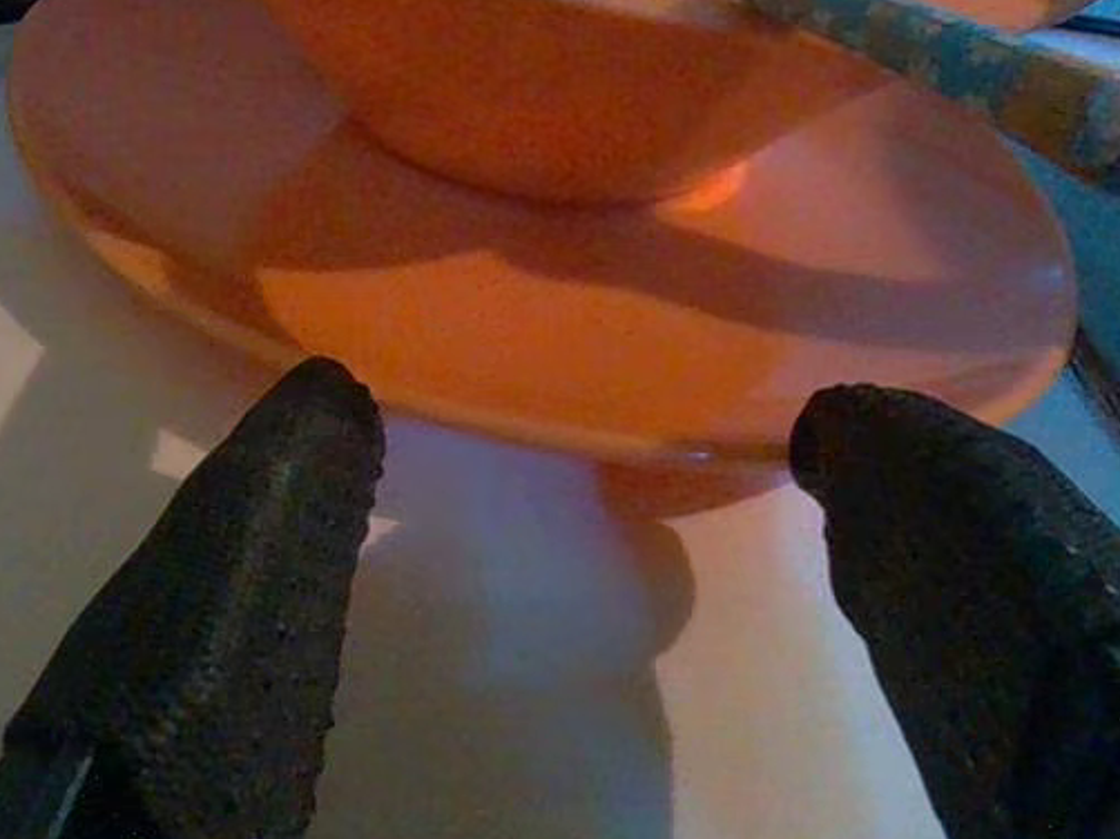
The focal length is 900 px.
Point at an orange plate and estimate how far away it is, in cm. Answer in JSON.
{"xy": [882, 246], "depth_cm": 17.4}
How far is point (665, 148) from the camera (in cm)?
13.9
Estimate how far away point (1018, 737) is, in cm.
6.4
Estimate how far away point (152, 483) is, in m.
0.113
